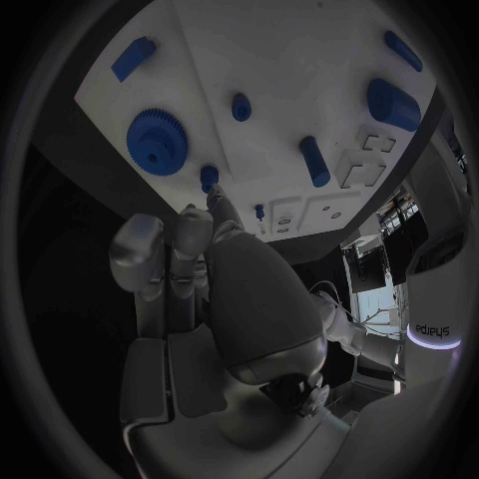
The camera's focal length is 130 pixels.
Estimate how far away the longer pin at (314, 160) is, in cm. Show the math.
Physical size ≈ 4.0 cm
Edges: (305, 137), (324, 185)
Size in the image = sqrt((324 - 305)^2 + (185 - 137)^2) = 52 px
Depth = focal length * physical size / size in the image = 130 * 4.0 / 52 = 10.0 cm
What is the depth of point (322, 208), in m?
0.214
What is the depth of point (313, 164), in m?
0.095
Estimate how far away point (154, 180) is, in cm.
14.8
